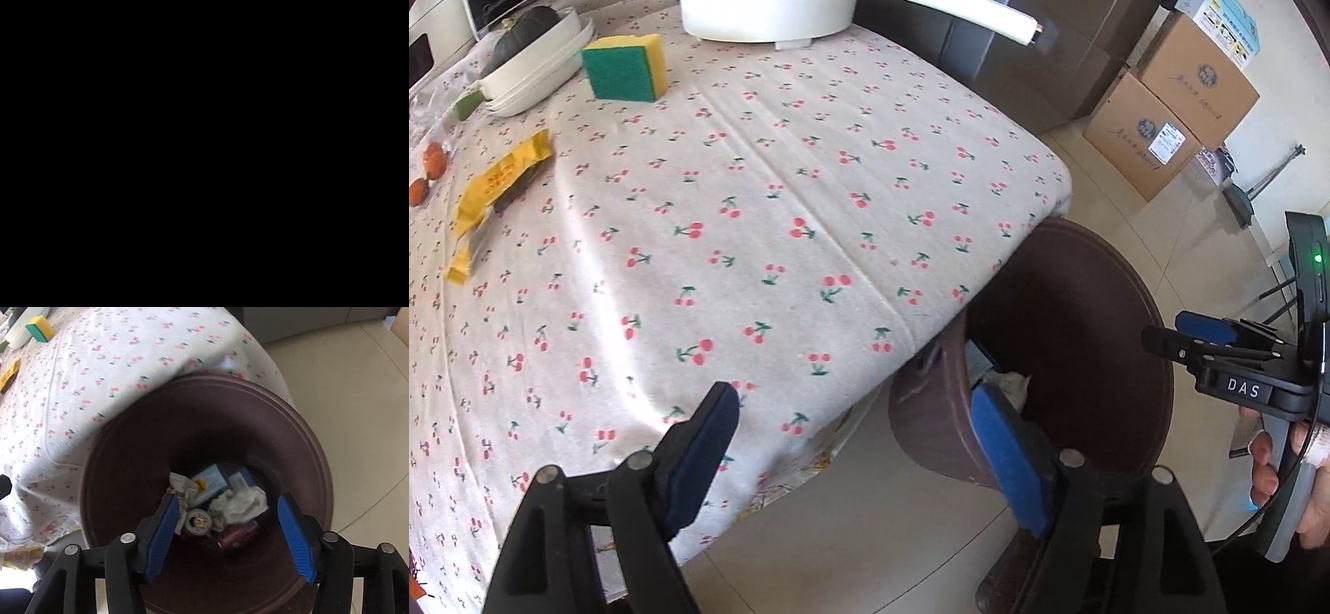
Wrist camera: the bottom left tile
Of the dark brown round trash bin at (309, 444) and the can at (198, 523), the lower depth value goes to the dark brown round trash bin.
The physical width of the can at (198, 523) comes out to 5cm.
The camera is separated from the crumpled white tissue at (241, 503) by 37cm.
